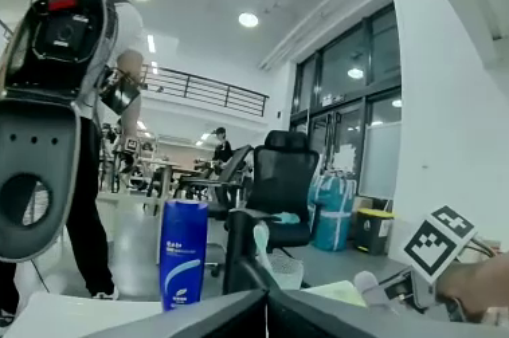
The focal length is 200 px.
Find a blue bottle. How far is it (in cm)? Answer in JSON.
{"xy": [183, 254], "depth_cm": 24.1}
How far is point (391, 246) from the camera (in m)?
2.26
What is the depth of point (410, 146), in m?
2.21
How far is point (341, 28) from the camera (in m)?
3.60
